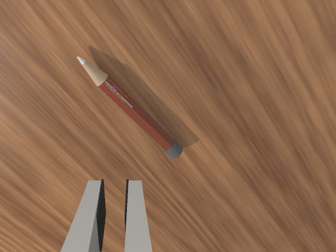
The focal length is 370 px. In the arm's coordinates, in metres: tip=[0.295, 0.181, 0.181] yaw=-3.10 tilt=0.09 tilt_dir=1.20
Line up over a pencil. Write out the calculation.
Pencil: pixel (132, 110)
Spot straight below the gripper: (129, 83)
Error right in the image ≈ 0.002 m
Error up in the image ≈ -0.012 m
Image right, in the arm's axes = (cos(yaw), sin(yaw)) = (cos(-3.10), sin(-3.10)) = (-0.999, -0.042)
Image up, in the arm's axes = (-sin(yaw), cos(yaw)) = (0.042, -0.999)
Move = error right × image right + error up × image up = 0.002 × (-0.999, -0.042) + (-0.012) × (0.042, -0.999) = (-0.003, 0.012) m
New position = tip + move = (0.295, 0.181) + (-0.003, 0.012) = (0.292, 0.193) m
Length of the move = √((-0.003)² + 0.012²) = 0.012 m
Lined up before moving (within 0.02 m)? 0.012 < 0.02, so yes
